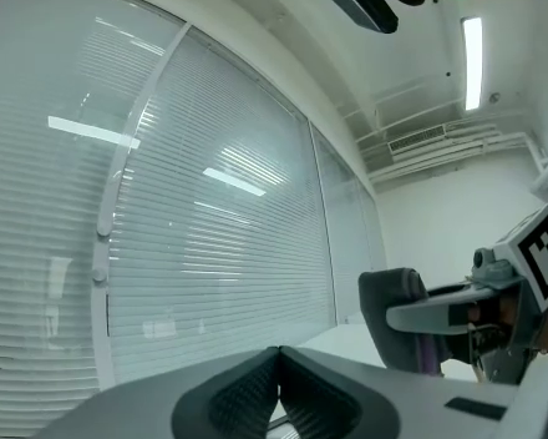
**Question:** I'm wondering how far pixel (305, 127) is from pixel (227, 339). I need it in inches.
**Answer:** 55.8

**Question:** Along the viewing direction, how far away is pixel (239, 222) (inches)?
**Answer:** 24.8

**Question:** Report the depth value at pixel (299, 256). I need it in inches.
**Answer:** 32.8

